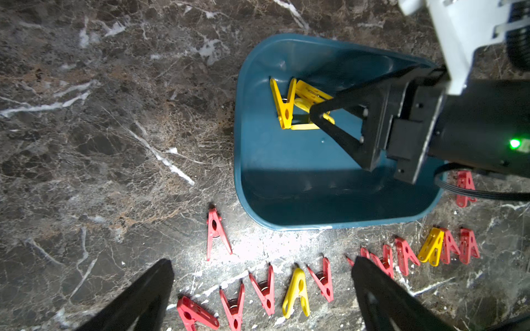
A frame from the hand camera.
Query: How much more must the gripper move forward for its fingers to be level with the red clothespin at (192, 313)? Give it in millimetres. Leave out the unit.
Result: 53
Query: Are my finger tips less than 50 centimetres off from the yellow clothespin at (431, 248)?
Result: yes
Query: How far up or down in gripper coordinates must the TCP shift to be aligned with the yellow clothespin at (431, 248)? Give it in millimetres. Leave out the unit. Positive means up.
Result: -162
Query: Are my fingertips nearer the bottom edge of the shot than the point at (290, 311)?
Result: no
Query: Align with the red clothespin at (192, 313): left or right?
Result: left
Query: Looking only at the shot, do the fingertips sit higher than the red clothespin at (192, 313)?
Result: yes
